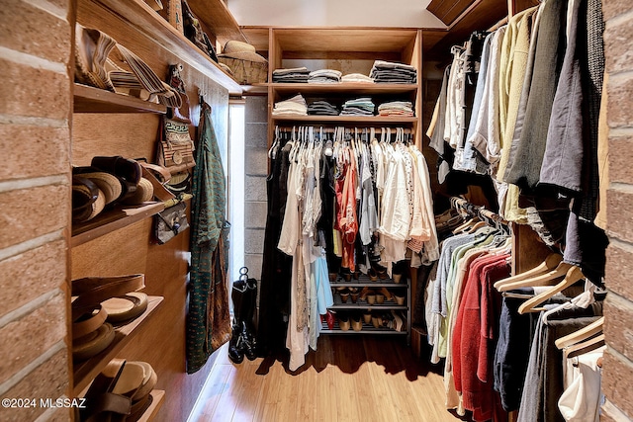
Of the wooden hanger at [537, 279] and the pair of boots at [243, 319], which sits deeper in the scene? Tell me briefly. -> the pair of boots
The black boot at [237, 324] — real length? Tell me briefly. -> I'd guess 1.6 ft.
